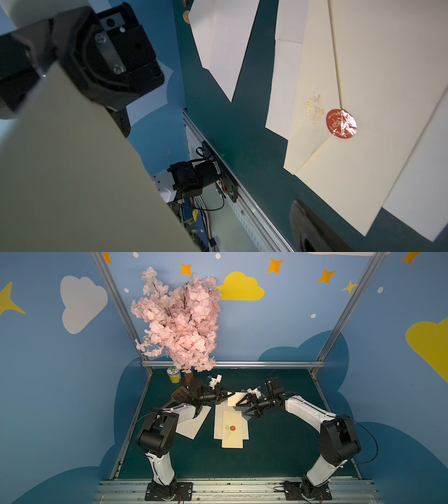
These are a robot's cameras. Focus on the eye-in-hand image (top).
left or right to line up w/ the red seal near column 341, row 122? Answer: Right for the red seal near column 341, row 122.
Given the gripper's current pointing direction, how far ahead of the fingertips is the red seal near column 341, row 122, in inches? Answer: 3.9 in ahead.
